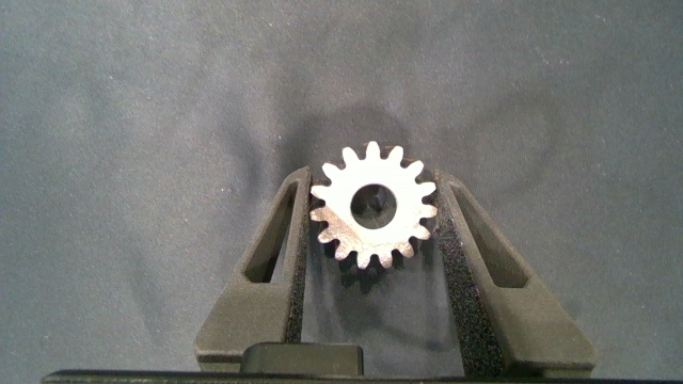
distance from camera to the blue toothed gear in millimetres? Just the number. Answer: not found
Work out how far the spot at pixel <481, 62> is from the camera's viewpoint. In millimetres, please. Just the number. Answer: 134
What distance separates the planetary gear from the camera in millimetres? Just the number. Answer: 130
